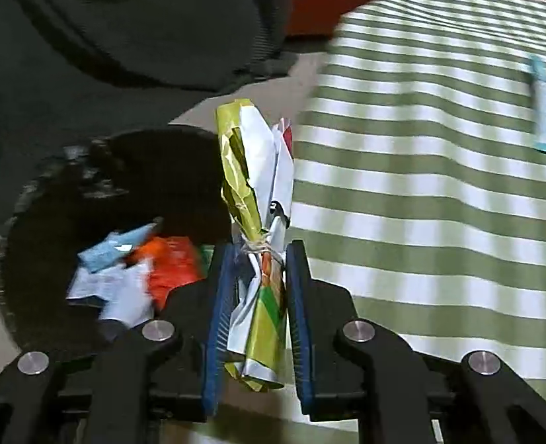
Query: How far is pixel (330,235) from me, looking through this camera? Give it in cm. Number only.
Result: 18.7
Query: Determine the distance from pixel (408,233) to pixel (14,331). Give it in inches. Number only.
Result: 9.7
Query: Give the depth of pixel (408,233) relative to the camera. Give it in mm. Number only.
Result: 184
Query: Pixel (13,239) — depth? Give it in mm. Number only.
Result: 280
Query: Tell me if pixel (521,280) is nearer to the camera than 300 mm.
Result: yes
